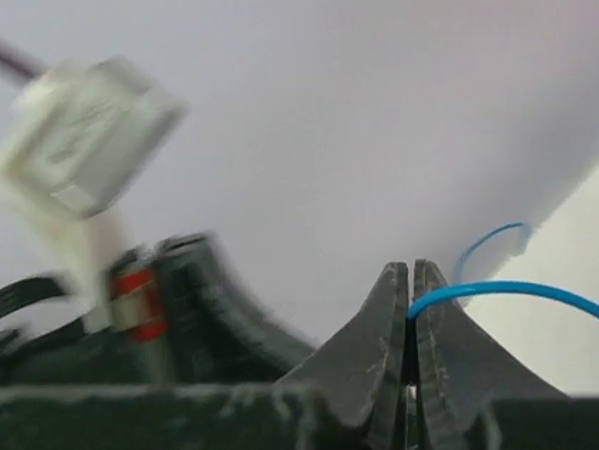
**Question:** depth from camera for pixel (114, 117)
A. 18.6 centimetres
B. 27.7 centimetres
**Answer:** A

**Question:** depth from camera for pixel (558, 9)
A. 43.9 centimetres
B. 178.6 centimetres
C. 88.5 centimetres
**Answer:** A

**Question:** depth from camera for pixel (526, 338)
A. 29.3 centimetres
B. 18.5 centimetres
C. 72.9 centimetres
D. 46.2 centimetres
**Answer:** D

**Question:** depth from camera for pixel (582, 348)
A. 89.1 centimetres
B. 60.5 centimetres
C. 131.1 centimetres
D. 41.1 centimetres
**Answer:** D

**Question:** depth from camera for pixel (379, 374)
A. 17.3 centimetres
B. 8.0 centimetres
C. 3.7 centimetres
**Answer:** B

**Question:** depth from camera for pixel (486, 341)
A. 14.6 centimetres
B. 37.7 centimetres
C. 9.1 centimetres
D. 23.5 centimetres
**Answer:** C

